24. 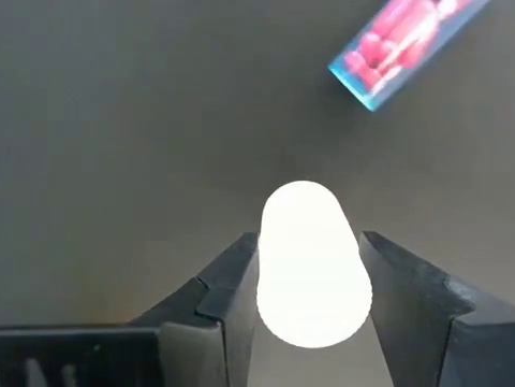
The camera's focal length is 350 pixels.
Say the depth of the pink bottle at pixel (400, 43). I'd say 108 mm.
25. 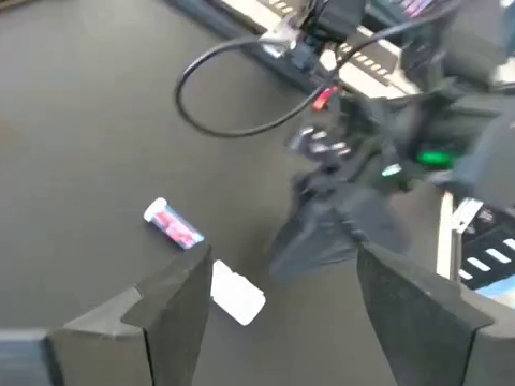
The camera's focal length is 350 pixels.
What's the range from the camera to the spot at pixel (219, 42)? It's about 600 mm away.
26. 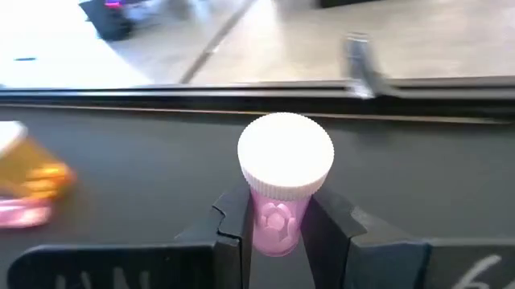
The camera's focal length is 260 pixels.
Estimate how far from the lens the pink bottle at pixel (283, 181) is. It's about 66 mm away.
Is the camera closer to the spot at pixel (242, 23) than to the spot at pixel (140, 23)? Yes
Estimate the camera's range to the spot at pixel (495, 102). The spot at pixel (495, 102) sits about 160 mm away.
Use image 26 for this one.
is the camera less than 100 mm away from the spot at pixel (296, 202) Yes
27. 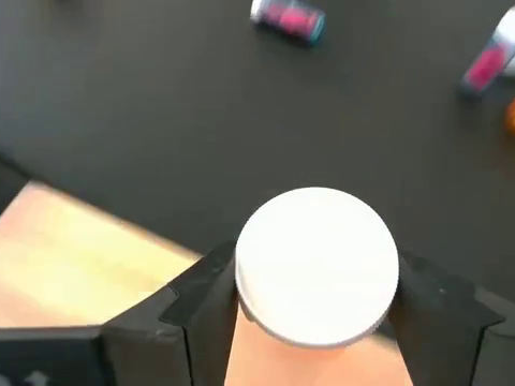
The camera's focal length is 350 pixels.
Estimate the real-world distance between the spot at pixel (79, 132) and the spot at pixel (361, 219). The distance is about 250 mm.
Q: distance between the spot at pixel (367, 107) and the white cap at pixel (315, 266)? Straight line: 222 mm.
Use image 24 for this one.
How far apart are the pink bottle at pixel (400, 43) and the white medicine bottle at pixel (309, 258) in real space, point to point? 74 mm
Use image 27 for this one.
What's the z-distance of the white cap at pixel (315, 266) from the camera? I'd say 96 mm.
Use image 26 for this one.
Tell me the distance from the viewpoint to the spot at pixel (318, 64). Roughly 1501 mm from the viewpoint.
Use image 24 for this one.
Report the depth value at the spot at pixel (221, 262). It's 84 mm away.
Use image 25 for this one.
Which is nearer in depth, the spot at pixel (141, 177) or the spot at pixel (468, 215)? It's the spot at pixel (141, 177).
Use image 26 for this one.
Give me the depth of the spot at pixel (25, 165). 215 mm, roughly.
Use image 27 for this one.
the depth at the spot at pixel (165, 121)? Depth: 280 mm.
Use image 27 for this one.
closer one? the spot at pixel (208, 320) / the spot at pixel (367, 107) The spot at pixel (208, 320), I think.
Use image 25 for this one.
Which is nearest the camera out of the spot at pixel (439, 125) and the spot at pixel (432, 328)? The spot at pixel (432, 328) sits closer.
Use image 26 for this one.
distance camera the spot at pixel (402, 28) Looks like 1594 mm.
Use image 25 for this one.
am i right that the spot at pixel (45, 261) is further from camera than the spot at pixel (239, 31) No
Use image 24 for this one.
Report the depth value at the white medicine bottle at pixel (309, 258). Somewhere near 94 mm.
